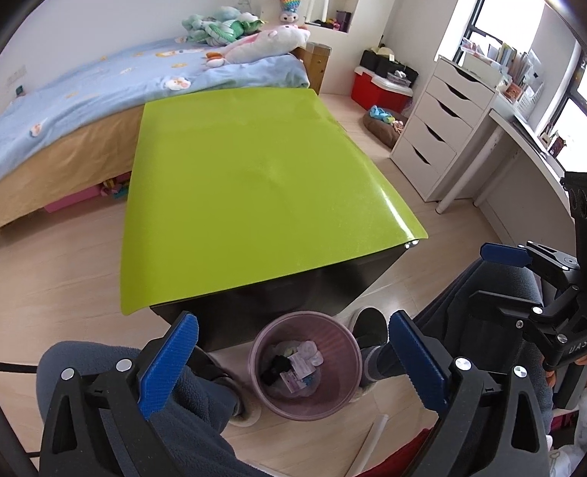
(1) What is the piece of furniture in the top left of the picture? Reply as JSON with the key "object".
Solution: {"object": "bed"}
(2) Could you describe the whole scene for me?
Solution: A room is seen from above, with a glossy lime-green surface in the middle and a round bin holding some rubbish just below it. A bed with light blue bedding and soft toys is at the back left, and a white drawer unit stands at the back right. Black gripper parts with blue pads and someone's legs in dark trousers show in the foreground.
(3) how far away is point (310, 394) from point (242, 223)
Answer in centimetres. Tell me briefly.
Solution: ~45.3 centimeters
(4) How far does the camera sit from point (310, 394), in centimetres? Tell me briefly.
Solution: Approximately 48.6 centimeters.
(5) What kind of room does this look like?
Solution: It looks like a bedroom with a light wood-look floor.
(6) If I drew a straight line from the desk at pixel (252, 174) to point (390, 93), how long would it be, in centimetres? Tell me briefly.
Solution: 162.9 centimeters
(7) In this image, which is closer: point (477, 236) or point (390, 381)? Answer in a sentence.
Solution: Point (390, 381) is the nearer one.
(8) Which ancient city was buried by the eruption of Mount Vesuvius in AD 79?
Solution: Pompeii was buried by that eruption, along with nearby towns such as Herculaneum.
